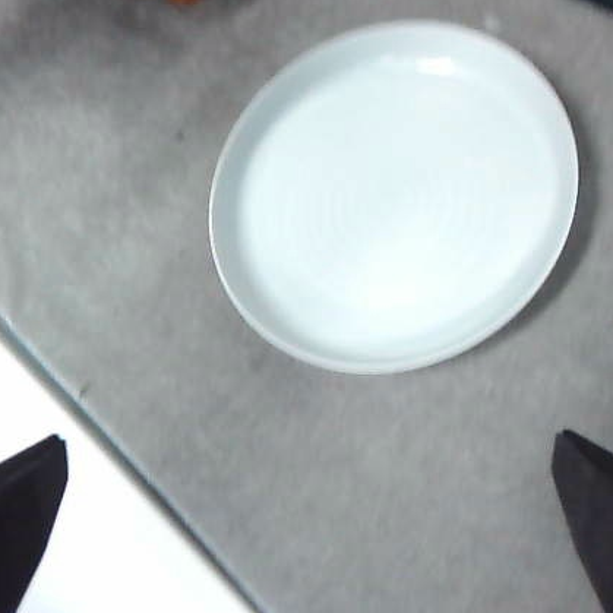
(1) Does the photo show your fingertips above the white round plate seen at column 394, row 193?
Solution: No.
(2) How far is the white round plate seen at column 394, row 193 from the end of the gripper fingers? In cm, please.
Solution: I estimate 23.8 cm.
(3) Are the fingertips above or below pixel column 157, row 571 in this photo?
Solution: In the photo, the fingertips are above pixel column 157, row 571.
